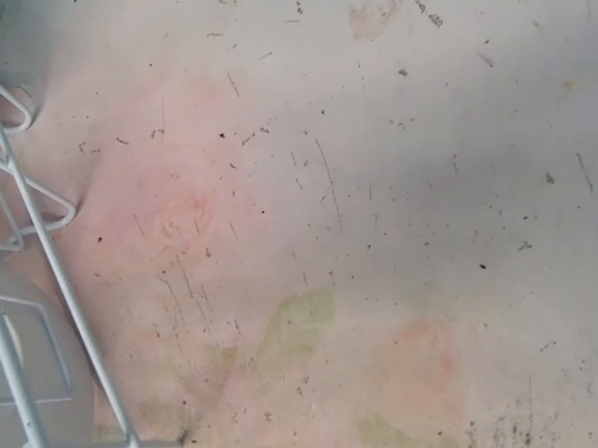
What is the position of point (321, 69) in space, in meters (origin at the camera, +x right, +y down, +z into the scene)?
(0.013, -0.082, 0.282)

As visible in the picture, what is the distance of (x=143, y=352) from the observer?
272 millimetres

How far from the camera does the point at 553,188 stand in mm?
227

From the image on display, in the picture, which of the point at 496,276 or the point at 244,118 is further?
the point at 244,118

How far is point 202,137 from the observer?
0.971 ft

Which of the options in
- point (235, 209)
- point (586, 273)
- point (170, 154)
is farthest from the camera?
point (170, 154)

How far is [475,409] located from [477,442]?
0.043 ft

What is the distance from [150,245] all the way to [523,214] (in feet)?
0.661

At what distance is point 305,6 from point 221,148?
9.5 cm

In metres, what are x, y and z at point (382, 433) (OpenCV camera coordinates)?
(0.039, 0.091, 0.223)

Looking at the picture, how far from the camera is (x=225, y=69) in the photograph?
0.304 meters

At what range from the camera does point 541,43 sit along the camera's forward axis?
9.68 inches

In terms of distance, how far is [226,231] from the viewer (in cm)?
27.5

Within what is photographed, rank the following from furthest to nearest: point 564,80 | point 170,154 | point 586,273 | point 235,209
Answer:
point 170,154
point 235,209
point 564,80
point 586,273

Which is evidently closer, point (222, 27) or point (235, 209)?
point (235, 209)

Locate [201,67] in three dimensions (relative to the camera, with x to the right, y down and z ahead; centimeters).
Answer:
(-6.0, -9.0, 31.0)

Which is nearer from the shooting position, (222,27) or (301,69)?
(301,69)

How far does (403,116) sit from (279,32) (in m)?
0.094

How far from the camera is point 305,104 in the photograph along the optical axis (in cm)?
27.9

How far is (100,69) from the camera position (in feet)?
1.105

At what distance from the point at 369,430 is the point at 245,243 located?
11.0cm

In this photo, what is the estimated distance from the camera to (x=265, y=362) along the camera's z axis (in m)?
0.249

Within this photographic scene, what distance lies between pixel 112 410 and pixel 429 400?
0.170 metres
